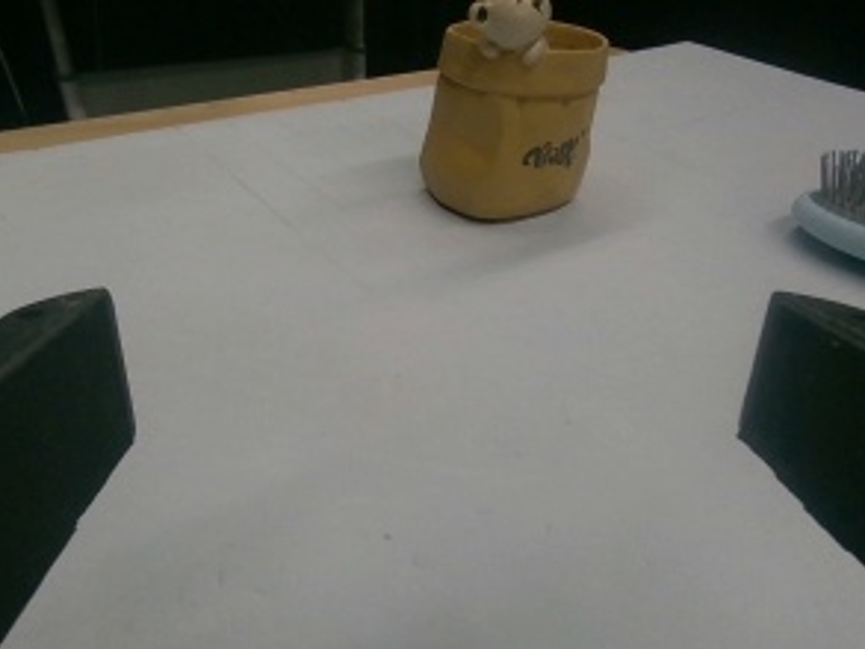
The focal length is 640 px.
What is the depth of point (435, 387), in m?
0.215
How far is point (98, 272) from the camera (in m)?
0.259
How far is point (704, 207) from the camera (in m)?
0.339
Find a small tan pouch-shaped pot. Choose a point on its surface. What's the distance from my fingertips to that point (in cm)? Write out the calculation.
Where the fingertips would meet: pixel (433, 326), depth ≈ 10.8 cm
Small tan pouch-shaped pot: pixel (512, 125), depth ≈ 28.3 cm
Ahead = object depth - fingertip depth = 28.3 - 10.8 = 17.5 cm
Right of the fingertips ≈ 4.2 cm
Down from the fingertips ≈ -9.7 cm
Straight-line distance = √(ahead² + right² + down²) = √(17.5² + 4.2² + (-9.7)²) = 20.4 cm
